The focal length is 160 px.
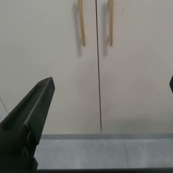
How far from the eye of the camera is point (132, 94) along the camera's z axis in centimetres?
58.2

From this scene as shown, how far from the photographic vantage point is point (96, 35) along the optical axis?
464 mm

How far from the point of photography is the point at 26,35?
48.7 centimetres

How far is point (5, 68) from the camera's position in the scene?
56.3cm

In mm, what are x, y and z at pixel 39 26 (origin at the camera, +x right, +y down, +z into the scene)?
(-135, -172, 467)

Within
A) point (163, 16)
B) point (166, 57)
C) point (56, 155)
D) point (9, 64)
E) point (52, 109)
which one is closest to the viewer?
point (163, 16)

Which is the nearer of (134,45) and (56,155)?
(134,45)

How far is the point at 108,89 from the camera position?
58.0cm

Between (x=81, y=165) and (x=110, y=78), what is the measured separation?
1.494 ft

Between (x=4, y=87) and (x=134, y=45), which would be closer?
(x=134, y=45)

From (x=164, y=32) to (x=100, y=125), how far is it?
17.90 inches

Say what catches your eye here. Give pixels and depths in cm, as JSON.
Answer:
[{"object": "double cabinet doors", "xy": [97, 71], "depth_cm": 53.8}]

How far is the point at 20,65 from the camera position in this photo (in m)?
0.55

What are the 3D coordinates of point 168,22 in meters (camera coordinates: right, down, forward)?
(0.231, -0.180, 0.422)

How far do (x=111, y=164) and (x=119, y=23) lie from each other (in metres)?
0.62

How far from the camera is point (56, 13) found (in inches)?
17.30

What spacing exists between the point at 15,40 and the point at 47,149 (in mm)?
556

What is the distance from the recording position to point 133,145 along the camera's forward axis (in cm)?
77.9
